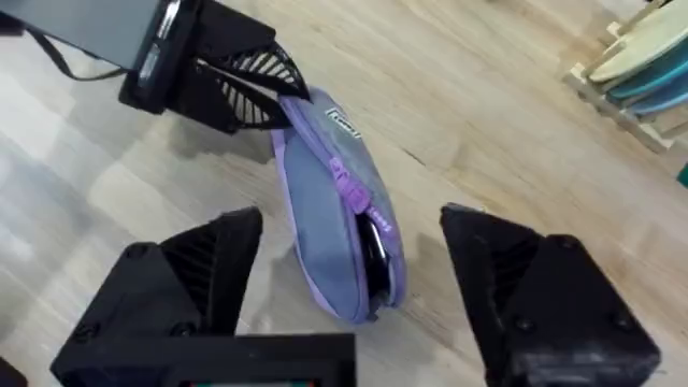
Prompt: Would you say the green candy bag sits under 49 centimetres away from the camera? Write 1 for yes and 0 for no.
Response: I can't spot any green candy bag.

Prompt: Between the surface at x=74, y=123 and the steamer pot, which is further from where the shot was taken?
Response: I can't answer that: there isn't a steamer pot in the photo.

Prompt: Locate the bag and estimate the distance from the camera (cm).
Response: x=321, y=215, 31 centimetres

